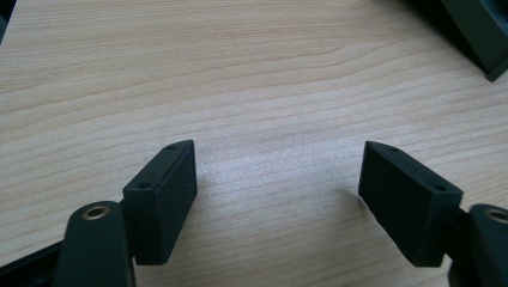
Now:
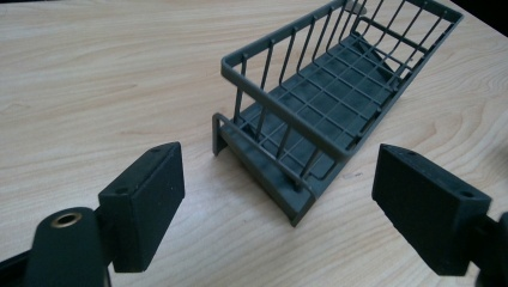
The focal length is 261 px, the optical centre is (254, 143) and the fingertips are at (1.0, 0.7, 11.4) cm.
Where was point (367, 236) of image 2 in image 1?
out of view
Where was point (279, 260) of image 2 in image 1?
[476, 112]
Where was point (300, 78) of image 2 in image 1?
out of view
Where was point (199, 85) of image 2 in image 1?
out of view
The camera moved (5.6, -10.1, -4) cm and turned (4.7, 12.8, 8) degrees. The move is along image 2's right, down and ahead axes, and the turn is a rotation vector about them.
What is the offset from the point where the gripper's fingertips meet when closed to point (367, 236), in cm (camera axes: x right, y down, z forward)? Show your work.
Match in image 1: out of view, so can't triangulate
Depth by eye ~ 21.6 cm
Right of the camera = (x - centre x) * depth / focal length = (367 - 254) * 21.6 / 261 = 9.4 cm
Down from the camera = (y - centre y) * depth / focal length = (236 - 143) * 21.6 / 261 = 7.7 cm
Offset = (right, down, depth) - fingertips = (9.4, 7.7, 21.6) - (1.0, 0.7, 11.4) = (8.4, 7.0, 10.2) cm
Would closing now pinch that exact spot? no
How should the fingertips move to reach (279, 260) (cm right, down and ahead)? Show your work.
Match in image 1: (476, 112)
Lens distortion: small
With the camera's turn undone = (476, 112) rotated by (-4.7, -12.8, -8) degrees = (385, 114)
Disparity in y = 114 - 260 = -146 px
Pixels from centre = 114 - 143 = -29 px
Depth = (focal length * move down - pixels from centre * move ahead) / disparity = (261 * (-10.1) - (-29) * (-4)) / (-146) = (-2636.1 - 116) / (-146) = -2752.1 / (-146) = 18.8 cm
Right of the camera = (x - centre x) * depth / focal length = (279 - 254) * 18.8 / 261 = 1.8 cm
Down from the camera = (y - centre y) * depth / focal length = (260 - 143) * 18.8 / 261 = 8.4 cm
Offset = (right, down, depth) - fingertips = (1.8, 8.4, 18.8) - (1.0, 0.7, 11.4) = (0.8, 7.7, 7.4) cm
Would closing now pinch that exact spot? no
